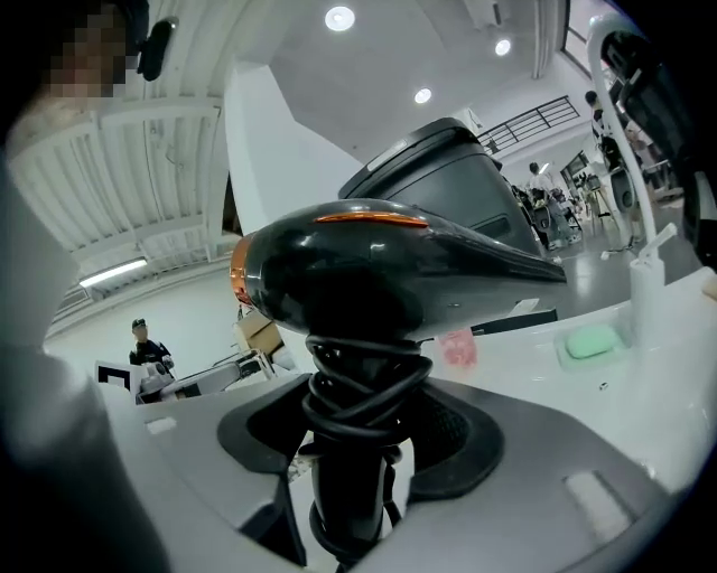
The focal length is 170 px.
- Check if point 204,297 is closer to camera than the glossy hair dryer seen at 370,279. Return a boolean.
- false
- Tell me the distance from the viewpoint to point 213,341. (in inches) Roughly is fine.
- approx. 103 inches
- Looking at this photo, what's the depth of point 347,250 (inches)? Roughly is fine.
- approx. 3 inches
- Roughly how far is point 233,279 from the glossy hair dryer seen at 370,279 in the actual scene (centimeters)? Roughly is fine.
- approx. 9 centimeters
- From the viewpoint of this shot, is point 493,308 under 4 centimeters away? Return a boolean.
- false
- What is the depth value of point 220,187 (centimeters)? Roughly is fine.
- approx. 143 centimeters
